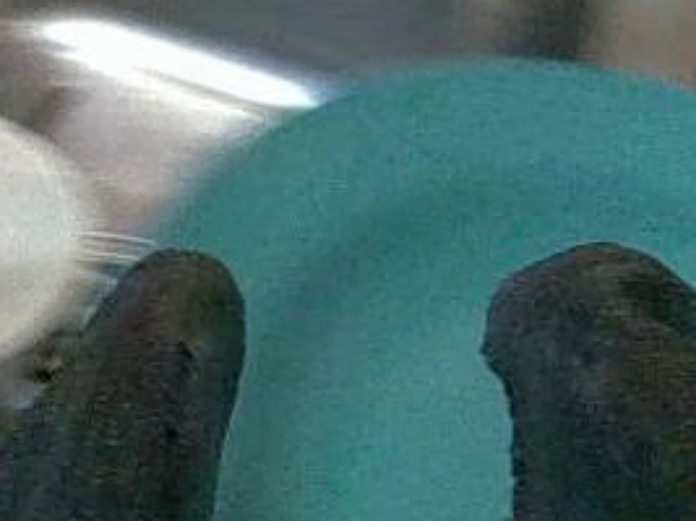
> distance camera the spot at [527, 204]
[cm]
Around 22.9 cm.
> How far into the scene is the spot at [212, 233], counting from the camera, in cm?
I'd say 18.3 cm.
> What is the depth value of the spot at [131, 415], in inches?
Roughly 2.8 in from the viewpoint.
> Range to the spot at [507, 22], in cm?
45.8 cm, roughly.
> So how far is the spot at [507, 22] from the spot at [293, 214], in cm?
Estimated: 28.8 cm.
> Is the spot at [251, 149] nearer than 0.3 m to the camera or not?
yes
